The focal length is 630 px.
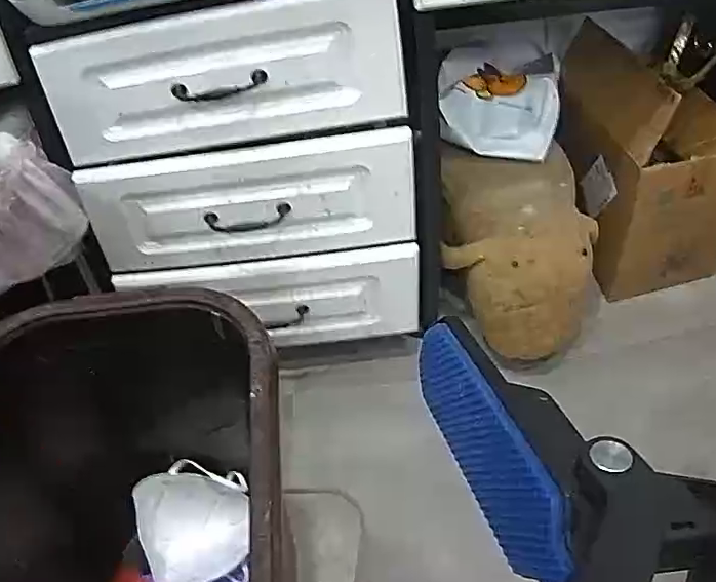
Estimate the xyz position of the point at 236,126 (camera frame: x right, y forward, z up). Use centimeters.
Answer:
(-14.2, 71.8, 19.4)

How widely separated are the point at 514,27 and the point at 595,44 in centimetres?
14.8

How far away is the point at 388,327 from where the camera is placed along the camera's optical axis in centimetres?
95.8

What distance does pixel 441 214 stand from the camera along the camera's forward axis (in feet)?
2.82

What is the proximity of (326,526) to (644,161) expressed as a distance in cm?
65.2

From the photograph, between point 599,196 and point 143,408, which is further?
point 599,196

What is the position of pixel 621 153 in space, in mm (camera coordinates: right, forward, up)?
(413, 898, 185)

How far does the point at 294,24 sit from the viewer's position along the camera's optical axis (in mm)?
634

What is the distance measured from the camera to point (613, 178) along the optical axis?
0.94m

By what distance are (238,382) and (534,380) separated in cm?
64.5

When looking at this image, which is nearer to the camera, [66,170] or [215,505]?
[215,505]

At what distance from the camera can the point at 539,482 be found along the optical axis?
0.08 metres

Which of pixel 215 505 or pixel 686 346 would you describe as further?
pixel 686 346

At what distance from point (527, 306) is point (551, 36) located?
47.4 cm

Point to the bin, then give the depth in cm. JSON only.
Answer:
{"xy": [260, 479], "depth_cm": 30.4}

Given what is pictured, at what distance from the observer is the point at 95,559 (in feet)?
1.62

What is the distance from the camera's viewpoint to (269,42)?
0.65 metres

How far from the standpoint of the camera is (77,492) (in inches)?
18.95
